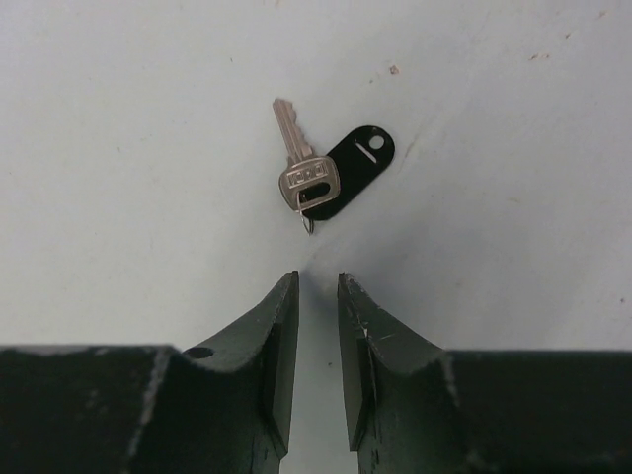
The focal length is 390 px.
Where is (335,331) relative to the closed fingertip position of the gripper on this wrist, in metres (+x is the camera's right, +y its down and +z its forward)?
(0.007, 0.019, 0.002)

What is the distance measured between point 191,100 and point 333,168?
7.6 cm

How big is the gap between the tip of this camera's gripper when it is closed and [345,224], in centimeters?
2.7

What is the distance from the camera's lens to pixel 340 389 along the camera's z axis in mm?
148

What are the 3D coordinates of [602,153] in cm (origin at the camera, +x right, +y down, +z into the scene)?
(11.0, -3.4, 14.9)

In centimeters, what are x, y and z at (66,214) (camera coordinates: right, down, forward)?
(-11.7, -1.1, 17.7)

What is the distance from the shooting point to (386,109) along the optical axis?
16.4cm

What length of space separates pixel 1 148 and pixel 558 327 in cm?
26.1

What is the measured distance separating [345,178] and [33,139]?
0.154 m

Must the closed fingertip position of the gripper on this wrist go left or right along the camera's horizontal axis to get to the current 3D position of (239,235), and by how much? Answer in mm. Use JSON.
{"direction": "left", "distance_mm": 33}

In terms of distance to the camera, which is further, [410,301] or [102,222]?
[102,222]

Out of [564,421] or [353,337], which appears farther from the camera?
[353,337]

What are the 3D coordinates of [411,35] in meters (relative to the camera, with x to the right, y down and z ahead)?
(0.040, -0.090, 0.168)

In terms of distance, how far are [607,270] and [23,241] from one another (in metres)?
0.248

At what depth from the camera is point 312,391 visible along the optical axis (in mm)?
149

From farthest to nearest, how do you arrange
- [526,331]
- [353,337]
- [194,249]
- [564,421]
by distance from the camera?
1. [194,249]
2. [526,331]
3. [353,337]
4. [564,421]

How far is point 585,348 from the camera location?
0.139 meters

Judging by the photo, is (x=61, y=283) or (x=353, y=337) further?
(x=61, y=283)

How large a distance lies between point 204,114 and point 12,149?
0.327 feet

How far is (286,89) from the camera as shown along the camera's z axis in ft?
0.564

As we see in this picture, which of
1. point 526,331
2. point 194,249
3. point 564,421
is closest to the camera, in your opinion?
point 564,421

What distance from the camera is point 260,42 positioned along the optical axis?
0.178 meters

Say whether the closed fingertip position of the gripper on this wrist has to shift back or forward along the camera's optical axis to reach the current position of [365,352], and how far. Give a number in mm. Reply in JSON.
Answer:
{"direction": "back", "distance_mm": 71}

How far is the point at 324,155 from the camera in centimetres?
16.4

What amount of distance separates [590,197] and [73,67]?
241 mm

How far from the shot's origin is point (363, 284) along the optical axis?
153 millimetres

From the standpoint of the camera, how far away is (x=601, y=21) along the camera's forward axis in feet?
0.519
